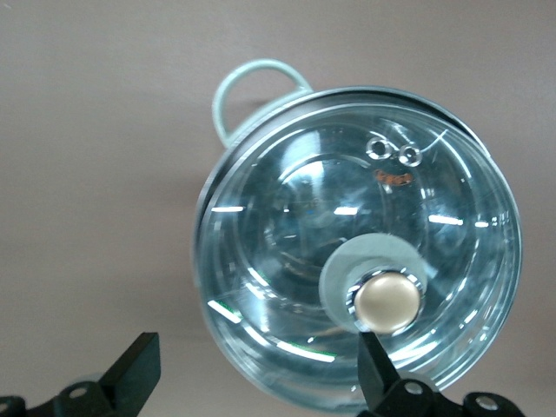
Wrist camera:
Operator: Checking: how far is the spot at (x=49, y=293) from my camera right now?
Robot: 381 mm
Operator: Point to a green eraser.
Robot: not in this picture
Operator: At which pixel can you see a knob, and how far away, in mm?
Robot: (x=389, y=300), 191 mm
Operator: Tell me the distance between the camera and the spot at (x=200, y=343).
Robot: 411 mm
